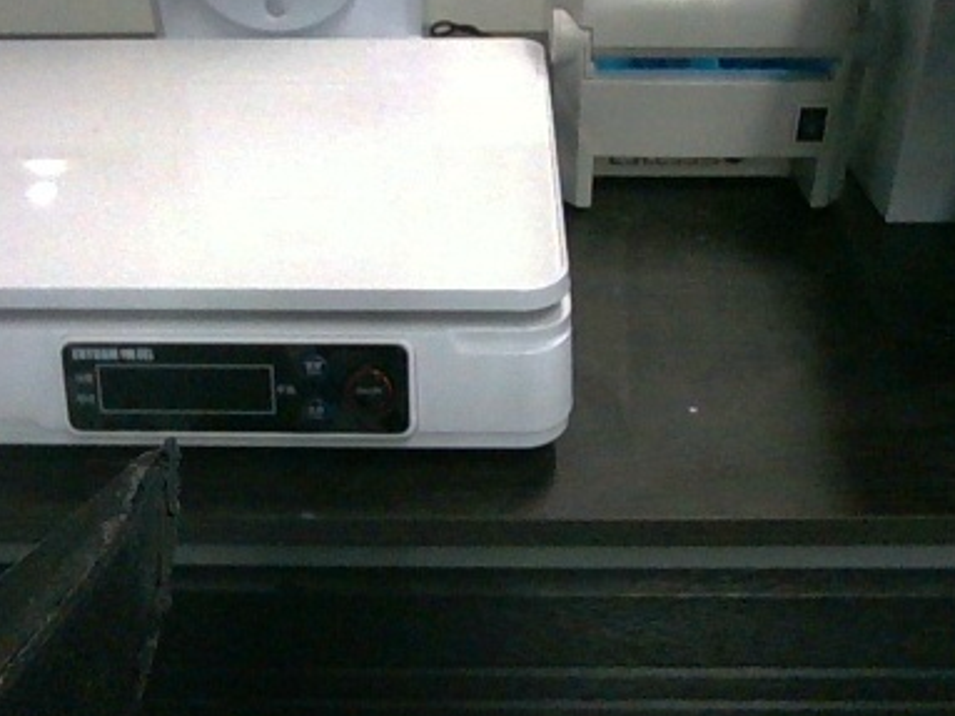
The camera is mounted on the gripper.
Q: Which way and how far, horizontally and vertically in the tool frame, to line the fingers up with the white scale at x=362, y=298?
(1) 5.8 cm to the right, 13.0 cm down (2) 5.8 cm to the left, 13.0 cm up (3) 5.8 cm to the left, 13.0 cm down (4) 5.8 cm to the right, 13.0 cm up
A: 3
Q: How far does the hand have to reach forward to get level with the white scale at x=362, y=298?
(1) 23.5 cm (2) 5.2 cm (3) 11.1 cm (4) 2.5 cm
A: 1
